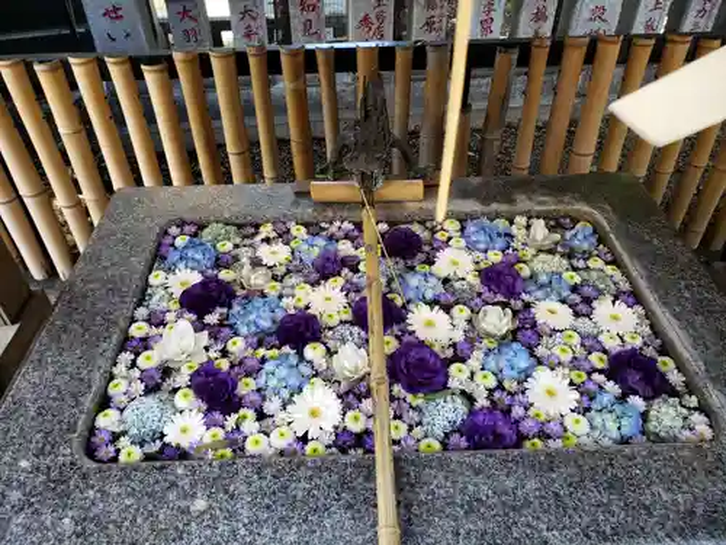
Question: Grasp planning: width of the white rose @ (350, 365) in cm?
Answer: 5.8 centimetres

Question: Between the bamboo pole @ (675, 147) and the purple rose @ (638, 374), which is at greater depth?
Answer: the bamboo pole

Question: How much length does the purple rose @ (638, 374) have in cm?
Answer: 9.2 centimetres

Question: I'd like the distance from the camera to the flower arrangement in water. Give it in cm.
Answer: 109.7 centimetres

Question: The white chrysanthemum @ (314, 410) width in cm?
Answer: 6.9 centimetres

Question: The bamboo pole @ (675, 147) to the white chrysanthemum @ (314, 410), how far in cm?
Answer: 106.4 centimetres

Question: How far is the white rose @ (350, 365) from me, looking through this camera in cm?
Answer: 105.0 centimetres

